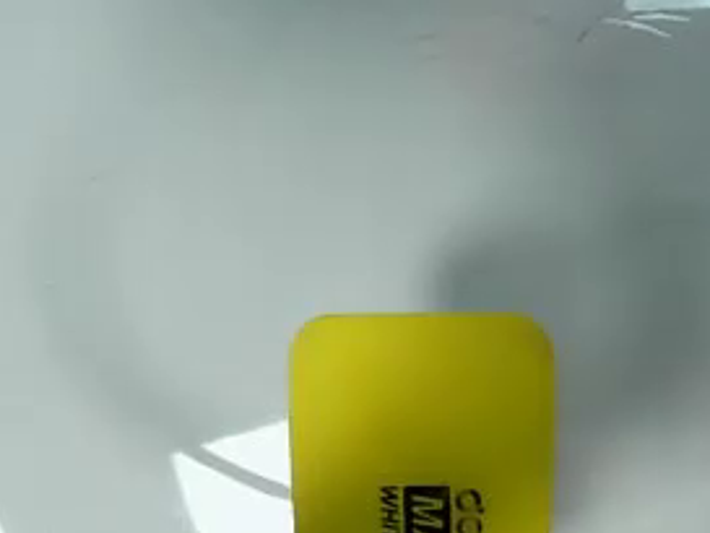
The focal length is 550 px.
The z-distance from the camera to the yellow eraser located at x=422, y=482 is 3.4 in.
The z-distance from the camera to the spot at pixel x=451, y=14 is 7.9 in.
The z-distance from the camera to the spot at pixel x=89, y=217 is 8.4 in.
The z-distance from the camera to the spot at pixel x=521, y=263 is 7.3 in.
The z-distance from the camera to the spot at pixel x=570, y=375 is 7.1 in.
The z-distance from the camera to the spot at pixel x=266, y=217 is 7.9 in.
